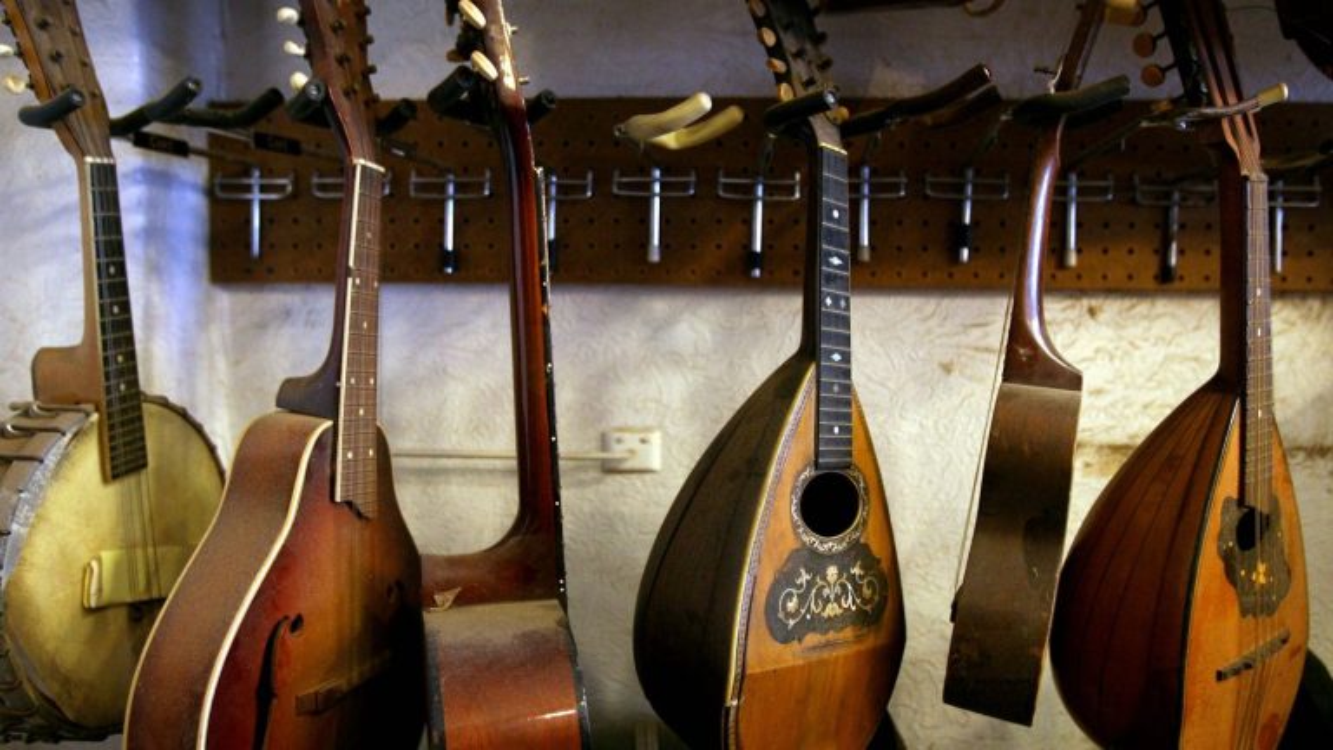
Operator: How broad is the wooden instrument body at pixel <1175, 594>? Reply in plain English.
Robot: 6.8 in, roughly.
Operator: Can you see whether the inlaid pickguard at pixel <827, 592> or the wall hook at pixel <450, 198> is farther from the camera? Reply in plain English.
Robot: Looks like the wall hook.
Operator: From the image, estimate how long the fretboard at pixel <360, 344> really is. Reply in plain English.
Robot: Probably 9.4 in.
